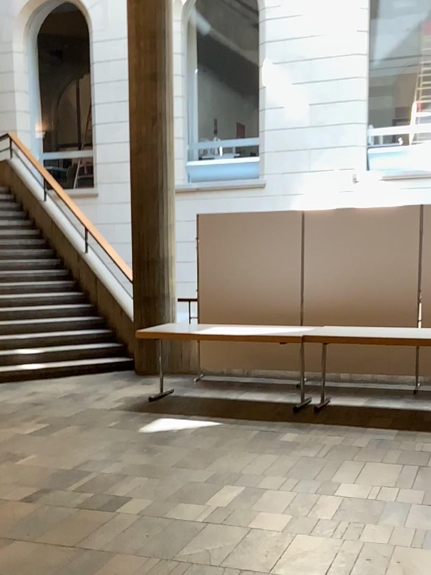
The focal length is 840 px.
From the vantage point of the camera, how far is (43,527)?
453cm

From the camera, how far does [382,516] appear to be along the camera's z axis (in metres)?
4.68

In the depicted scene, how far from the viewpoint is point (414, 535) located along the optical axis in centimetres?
439

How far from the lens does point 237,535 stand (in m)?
4.41
